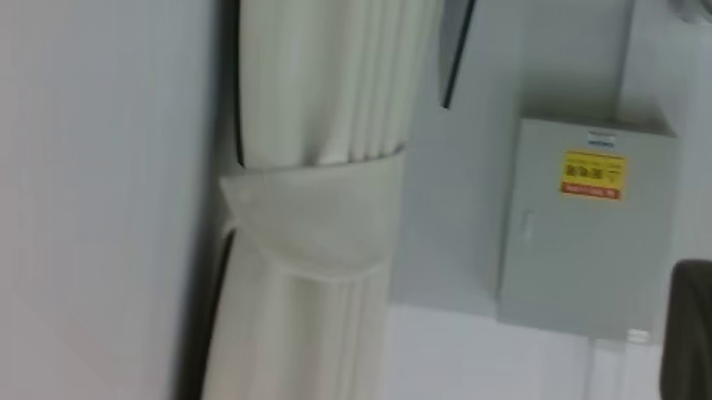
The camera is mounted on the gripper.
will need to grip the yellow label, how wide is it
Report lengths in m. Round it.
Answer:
0.3
